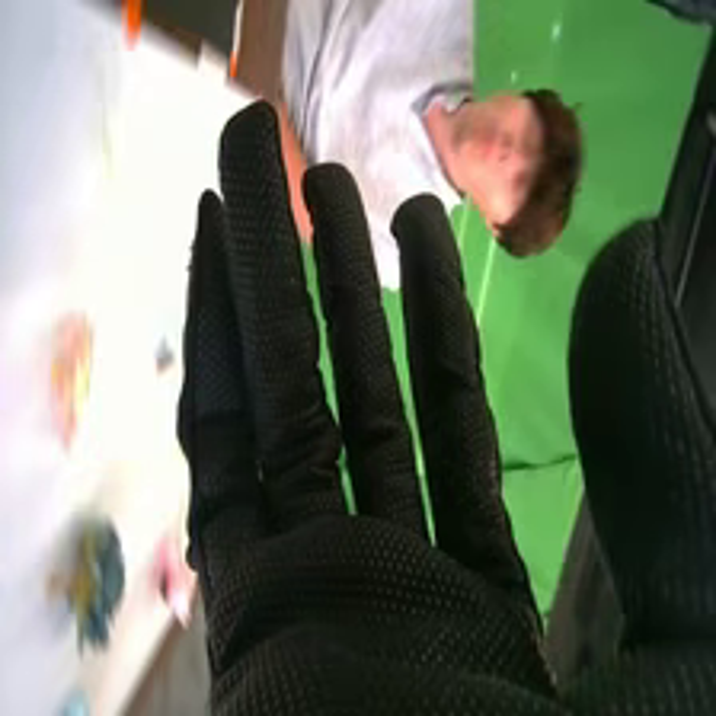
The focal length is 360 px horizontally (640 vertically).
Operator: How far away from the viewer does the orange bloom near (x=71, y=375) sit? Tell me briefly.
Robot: The orange bloom near (x=71, y=375) sits about 19.8 cm away.
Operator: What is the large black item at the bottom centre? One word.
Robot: Glove
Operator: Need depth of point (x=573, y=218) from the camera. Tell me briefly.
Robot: It's 145.3 cm away.
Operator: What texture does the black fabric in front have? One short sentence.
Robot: It has a fine, dotted mesh texture.
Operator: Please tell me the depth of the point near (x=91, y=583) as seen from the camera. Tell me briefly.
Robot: I'd say 21.9 cm.
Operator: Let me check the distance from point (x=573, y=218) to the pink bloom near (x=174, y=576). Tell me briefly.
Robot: Approximately 158.4 cm.
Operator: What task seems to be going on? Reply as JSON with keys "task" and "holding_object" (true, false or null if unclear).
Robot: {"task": "holding an open hand up near a table with small colourful items", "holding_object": false}
